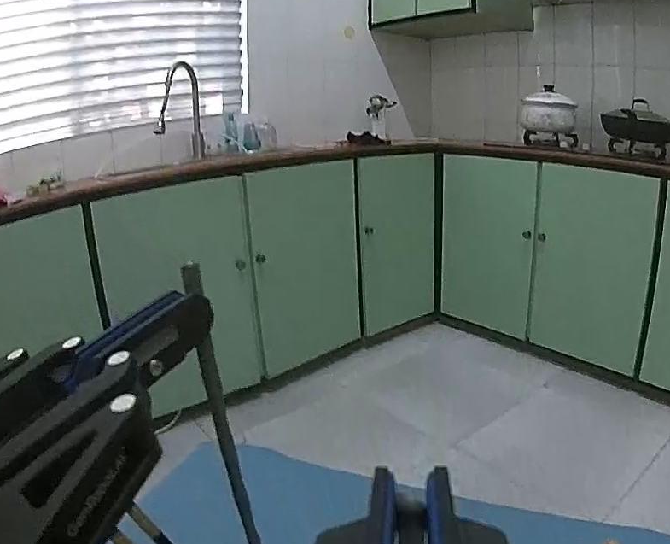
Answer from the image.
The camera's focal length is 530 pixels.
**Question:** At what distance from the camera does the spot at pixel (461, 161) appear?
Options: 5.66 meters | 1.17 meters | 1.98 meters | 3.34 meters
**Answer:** 1.98 meters

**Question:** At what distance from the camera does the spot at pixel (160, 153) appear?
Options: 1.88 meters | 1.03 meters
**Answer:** 1.88 meters

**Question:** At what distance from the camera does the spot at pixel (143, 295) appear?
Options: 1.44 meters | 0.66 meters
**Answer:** 1.44 meters

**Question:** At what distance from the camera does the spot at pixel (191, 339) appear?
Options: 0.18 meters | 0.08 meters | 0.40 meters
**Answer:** 0.18 meters

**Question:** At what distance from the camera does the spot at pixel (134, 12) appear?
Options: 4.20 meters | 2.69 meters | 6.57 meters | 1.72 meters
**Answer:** 1.72 meters

